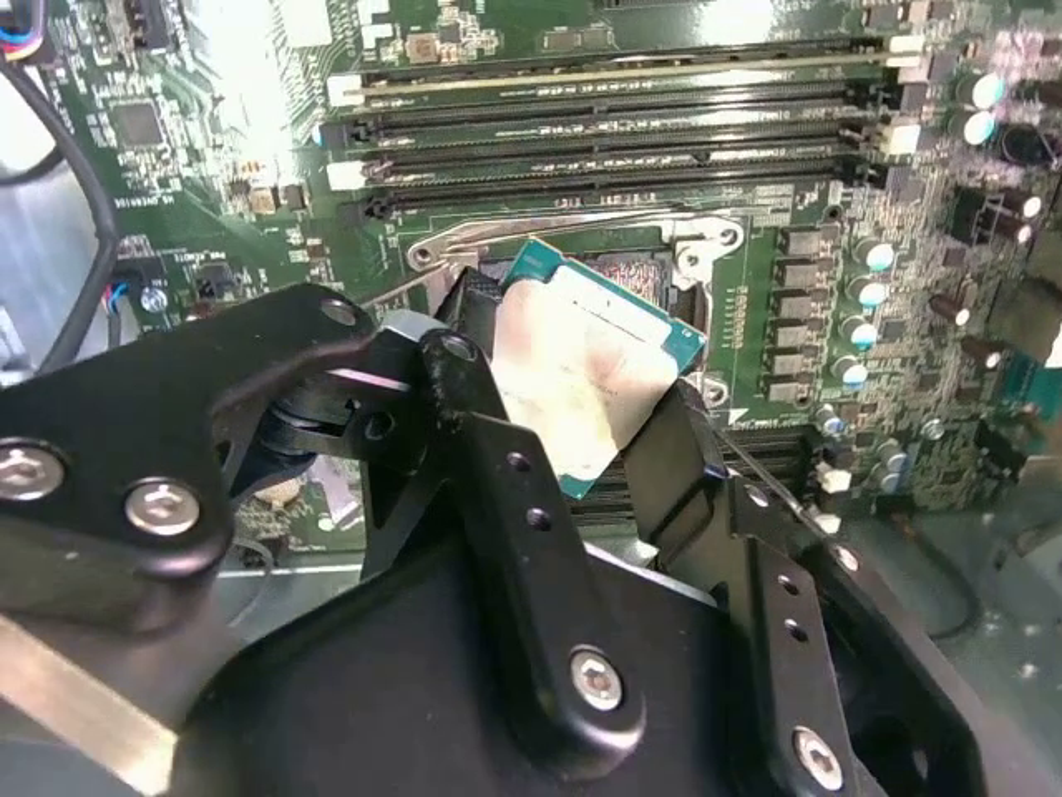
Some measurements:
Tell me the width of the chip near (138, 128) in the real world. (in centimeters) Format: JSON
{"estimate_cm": 1.3}

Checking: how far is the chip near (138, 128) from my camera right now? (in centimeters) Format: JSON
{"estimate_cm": 18.3}

